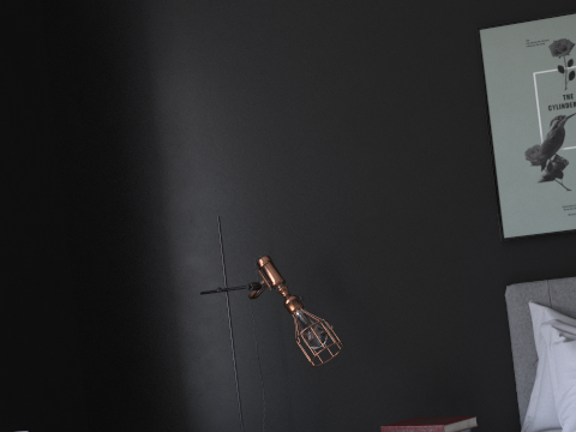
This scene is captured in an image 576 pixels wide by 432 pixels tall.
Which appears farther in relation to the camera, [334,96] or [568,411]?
[334,96]

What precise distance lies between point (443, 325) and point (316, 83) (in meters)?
1.42

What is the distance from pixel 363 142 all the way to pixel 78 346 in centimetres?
191

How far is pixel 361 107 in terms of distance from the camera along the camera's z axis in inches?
220

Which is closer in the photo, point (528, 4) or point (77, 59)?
point (528, 4)

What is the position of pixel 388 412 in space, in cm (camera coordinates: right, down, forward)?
(52, 101, 544)

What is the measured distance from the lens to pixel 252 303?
18.5 feet

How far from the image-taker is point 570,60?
5.33 m

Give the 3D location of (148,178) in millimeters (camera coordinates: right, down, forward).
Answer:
(-759, -203, 5791)

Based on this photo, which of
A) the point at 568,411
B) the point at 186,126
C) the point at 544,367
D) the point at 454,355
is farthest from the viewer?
the point at 186,126

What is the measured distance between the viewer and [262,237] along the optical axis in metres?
5.64

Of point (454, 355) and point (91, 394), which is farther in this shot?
point (91, 394)

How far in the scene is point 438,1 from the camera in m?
5.53

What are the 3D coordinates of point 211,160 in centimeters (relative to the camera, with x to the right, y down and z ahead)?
(-41, -30, 572)

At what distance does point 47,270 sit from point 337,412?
1.69m

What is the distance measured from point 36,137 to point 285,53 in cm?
139

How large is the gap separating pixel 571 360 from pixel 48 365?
8.49 ft

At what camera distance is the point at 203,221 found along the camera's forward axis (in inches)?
225

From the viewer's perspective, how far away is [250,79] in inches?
225

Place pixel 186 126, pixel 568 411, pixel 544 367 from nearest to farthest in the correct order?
pixel 568 411 < pixel 544 367 < pixel 186 126

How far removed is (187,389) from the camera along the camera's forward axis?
567 cm

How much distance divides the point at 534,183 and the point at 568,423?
4.35 ft

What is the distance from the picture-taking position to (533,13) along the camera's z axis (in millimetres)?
5430
